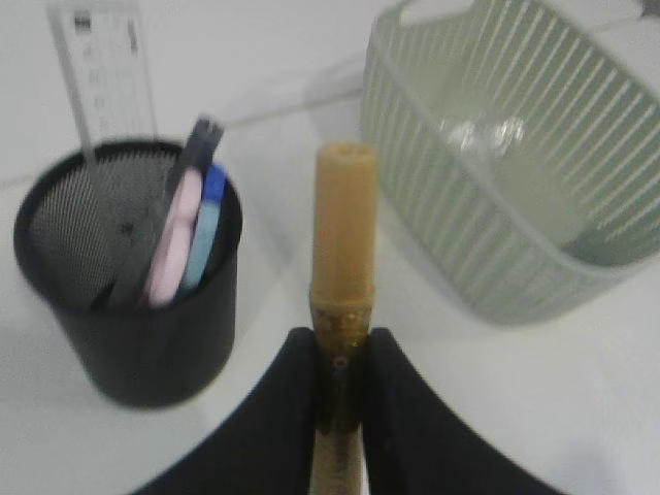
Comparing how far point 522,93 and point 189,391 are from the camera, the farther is point 522,93.
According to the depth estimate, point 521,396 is 28.8 cm from the camera.
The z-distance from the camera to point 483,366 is 29.5 cm.
